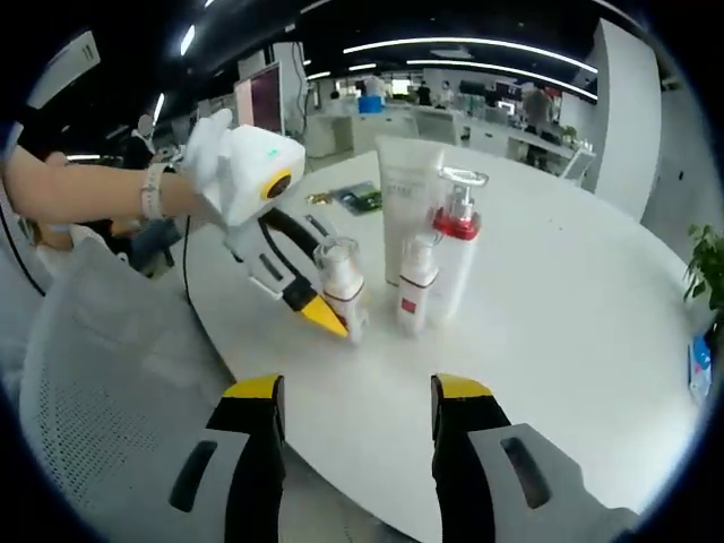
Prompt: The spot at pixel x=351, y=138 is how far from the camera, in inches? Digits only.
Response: 132.2

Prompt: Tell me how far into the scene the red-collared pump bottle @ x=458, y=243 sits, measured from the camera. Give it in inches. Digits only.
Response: 7.1

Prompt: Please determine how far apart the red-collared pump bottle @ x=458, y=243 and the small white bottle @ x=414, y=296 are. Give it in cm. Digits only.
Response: 5.9

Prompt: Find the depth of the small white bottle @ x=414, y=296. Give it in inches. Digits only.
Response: 8.0

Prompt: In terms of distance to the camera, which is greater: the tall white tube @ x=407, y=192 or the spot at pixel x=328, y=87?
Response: spot at pixel x=328, y=87

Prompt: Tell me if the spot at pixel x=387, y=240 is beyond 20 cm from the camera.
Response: Yep.

